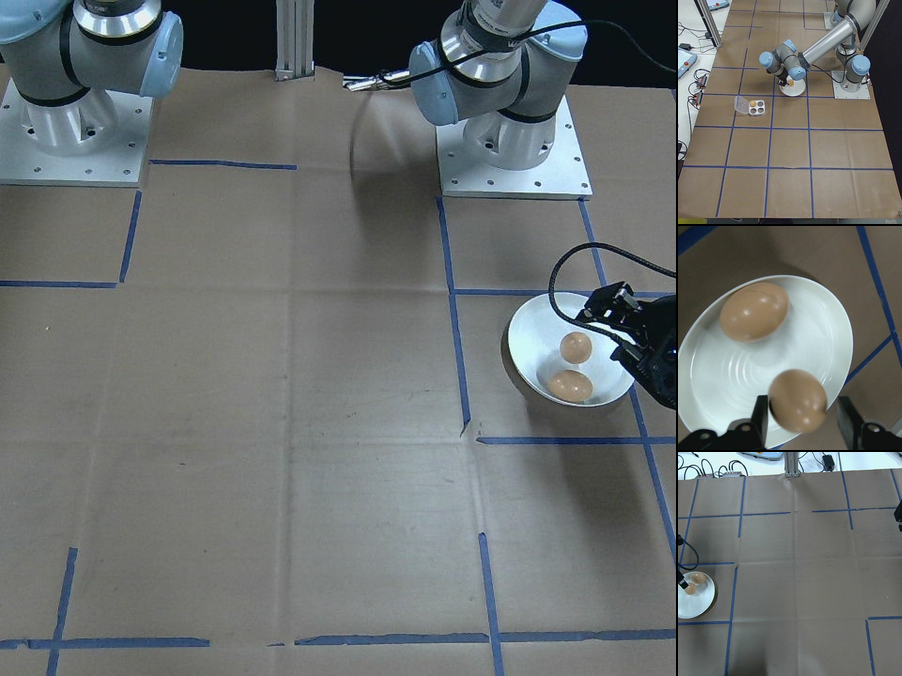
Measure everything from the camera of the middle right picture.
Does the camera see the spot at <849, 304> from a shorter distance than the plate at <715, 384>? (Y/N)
N.
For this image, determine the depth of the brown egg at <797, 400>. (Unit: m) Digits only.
0.142
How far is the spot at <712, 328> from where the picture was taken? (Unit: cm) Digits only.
17.9
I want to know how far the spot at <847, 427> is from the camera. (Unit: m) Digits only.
0.125
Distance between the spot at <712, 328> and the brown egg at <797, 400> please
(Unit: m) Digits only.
0.093
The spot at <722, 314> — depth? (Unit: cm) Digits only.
16.6
